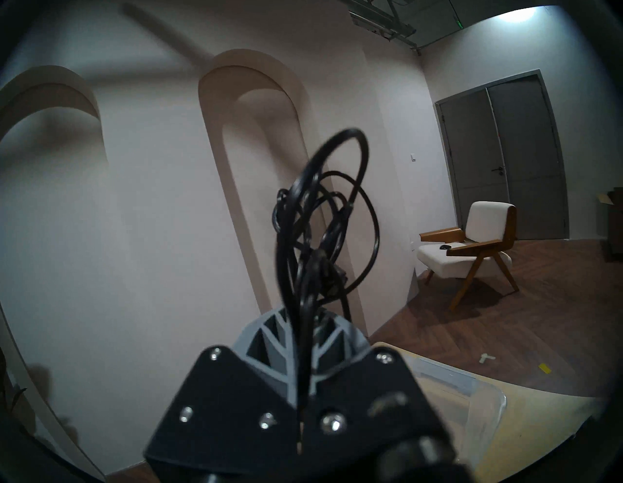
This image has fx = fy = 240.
For this image, determine the depth of pixel column 170, row 305. Use cm. Answer in a sentence.
Answer:
From the lens, pixel column 170, row 305 is about 106 centimeters away.
Estimate the true distance between pixel column 278, row 48 and pixel column 382, row 203. Use cm. Answer in a sentence.
Answer:
distance from pixel column 278, row 48 to pixel column 382, row 203 is roughly 143 centimeters
Would you say pixel column 476, row 210 sits under 500 centimeters away from the camera?
Answer:
Yes.
Camera-to-pixel column 226, row 82 range (cm)? Tell me briefly.
Answer:
The camera depth at pixel column 226, row 82 is 145 centimeters.
Pixel column 382, row 203 vs pixel column 440, row 386, which is nearer the lens? Answer in a sentence.
Answer:
Of pixel column 382, row 203 and pixel column 440, row 386, the lower depth value goes to pixel column 440, row 386.
